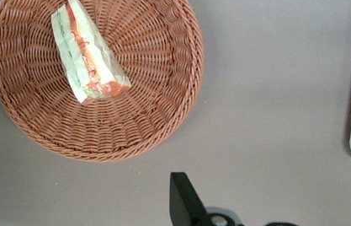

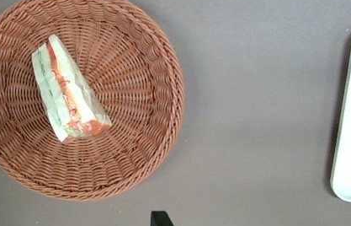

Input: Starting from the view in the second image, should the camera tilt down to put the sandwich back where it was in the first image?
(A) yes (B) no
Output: A
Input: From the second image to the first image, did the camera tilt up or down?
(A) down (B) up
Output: A
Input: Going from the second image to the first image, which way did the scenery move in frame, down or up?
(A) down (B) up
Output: B
